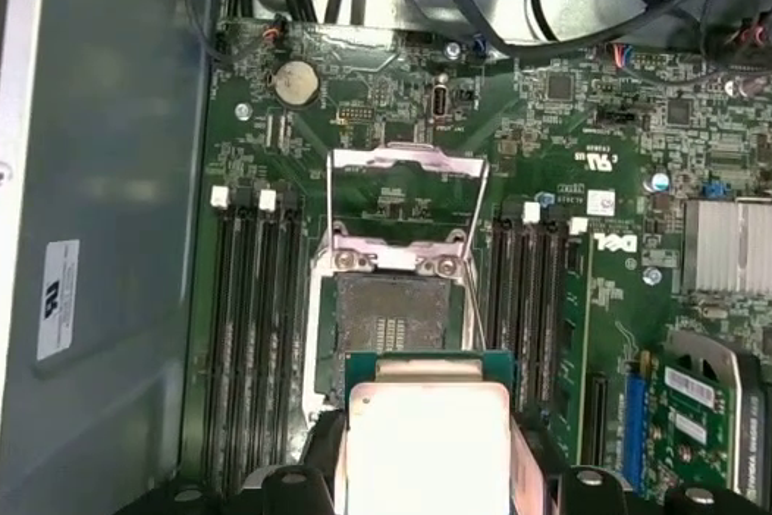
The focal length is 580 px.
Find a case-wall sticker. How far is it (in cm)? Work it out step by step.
Location: (59, 298)
Opposite edges: (53, 354), (63, 241)
Span in the image = √((63 - 53)² + (354 - 241)²) = 113 px
Actual span ≈ 3.0 cm
Distance = focal length × actual span / span in the image = 580 × 3.0 / 113 = 15.4 cm
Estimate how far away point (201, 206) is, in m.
0.266
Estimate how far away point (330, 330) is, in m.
0.263
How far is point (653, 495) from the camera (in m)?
0.245
